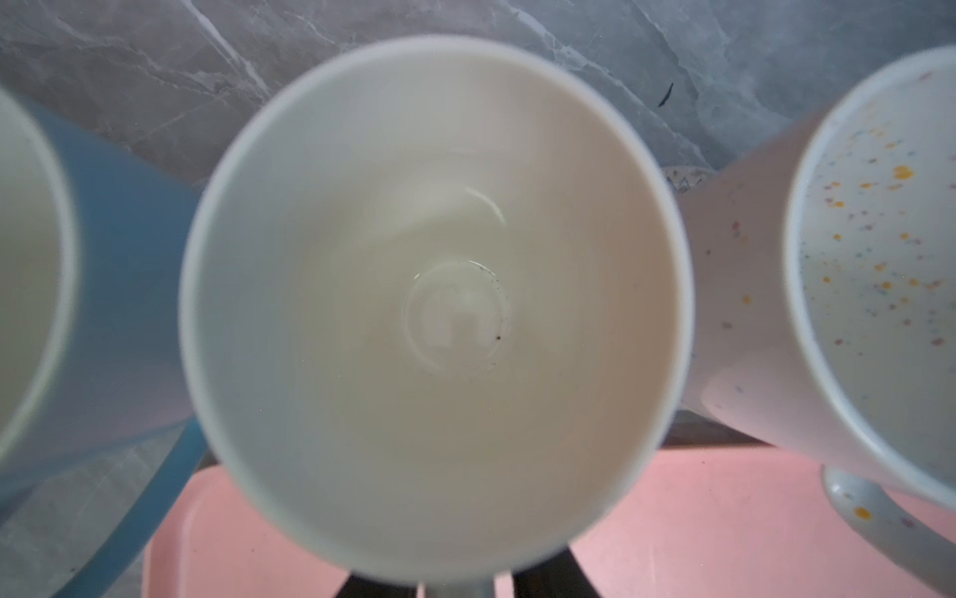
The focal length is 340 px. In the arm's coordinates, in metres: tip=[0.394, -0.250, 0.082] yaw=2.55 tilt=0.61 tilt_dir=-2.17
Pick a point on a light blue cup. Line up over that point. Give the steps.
Light blue cup: at (129, 290)
Going straight down, the gripper lands at: (462, 430)
Offset right in the image ≈ -0.068 m
Offset up in the image ≈ 0.047 m
Image right, in the arm's axes = (cos(yaw), sin(yaw)) = (cos(2.55), sin(2.55)) = (-0.830, 0.558)
Image up, in the arm's axes = (-sin(yaw), cos(yaw)) = (-0.558, -0.830)
Move = offset right × image right + offset up × image up = -0.068 × (-0.830, 0.558) + 0.047 × (-0.558, -0.830) = (0.030, -0.077) m
Target = tip + move = (0.394, -0.250) + (0.030, -0.077) = (0.424, -0.327) m
Length of the move = √(0.030² + (-0.077)²) = 0.083 m
Lined up before the move (within 0.02 m)? 0.083 ≥ 0.02, so no
